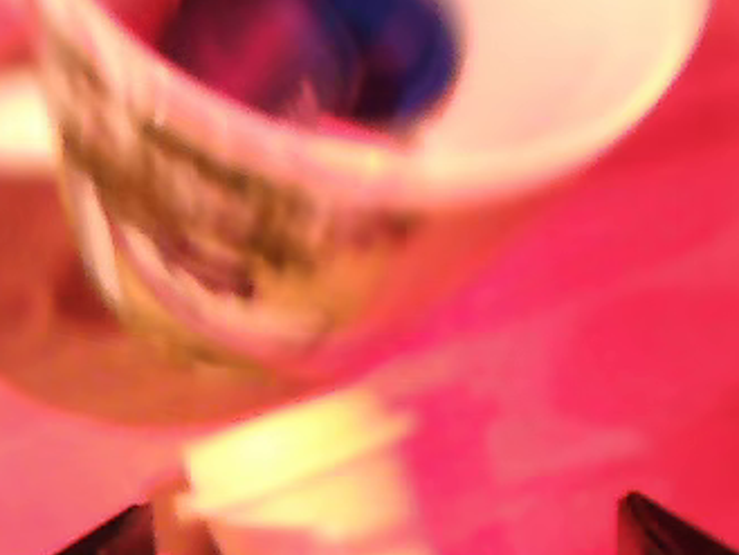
range to the spot at pixel (277,286): 12.2 cm
range to the spot at pixel (349,180): 10.0 cm
range to the spot at pixel (511,320): 18.7 cm
range to the spot at pixel (376,524): 13.7 cm
range to the spot at pixel (286,317): 13.1 cm
